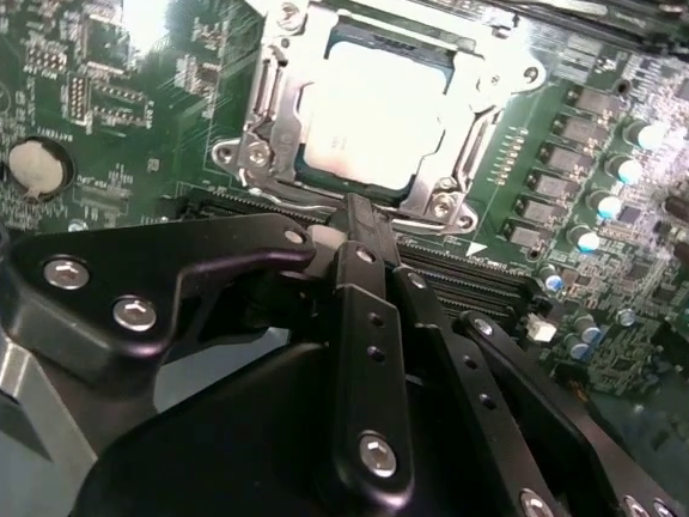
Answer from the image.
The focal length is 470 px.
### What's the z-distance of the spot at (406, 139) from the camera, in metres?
0.164 metres

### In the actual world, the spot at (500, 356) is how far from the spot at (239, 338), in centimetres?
6.0 centimetres

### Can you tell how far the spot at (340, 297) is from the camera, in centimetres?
9.7 centimetres

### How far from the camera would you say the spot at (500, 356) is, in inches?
4.4 inches

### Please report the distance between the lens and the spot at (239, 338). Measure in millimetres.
107 millimetres

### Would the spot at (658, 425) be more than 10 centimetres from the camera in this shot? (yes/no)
Yes

